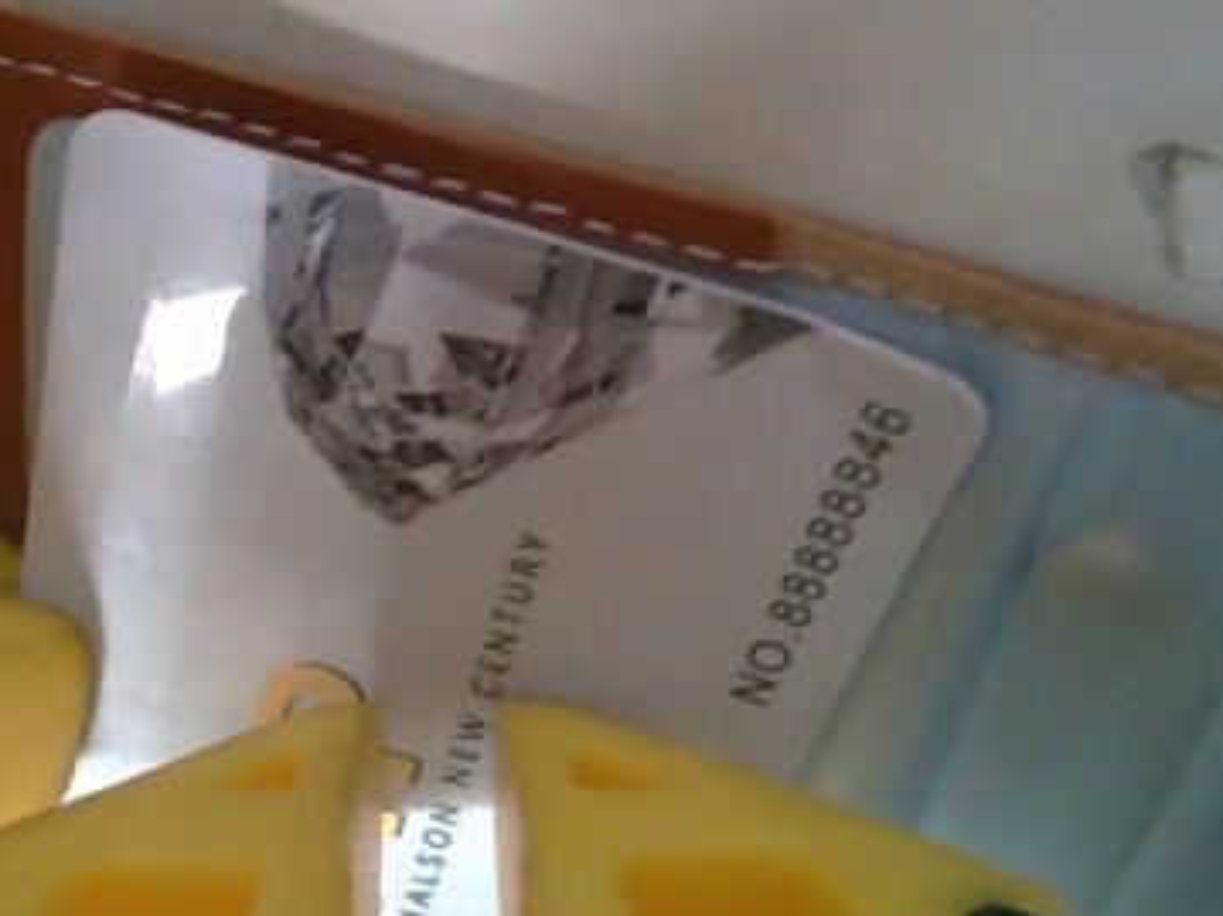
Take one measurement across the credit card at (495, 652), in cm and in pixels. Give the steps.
Actual size ≈ 5.5 cm
Opposite edges: (33, 518), (812, 744)
Size in the image = √((812 − 33)² + (744 − 518)²) = 811 px
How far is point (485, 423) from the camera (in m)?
0.083
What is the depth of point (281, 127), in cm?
8.2
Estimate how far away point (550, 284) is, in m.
0.079
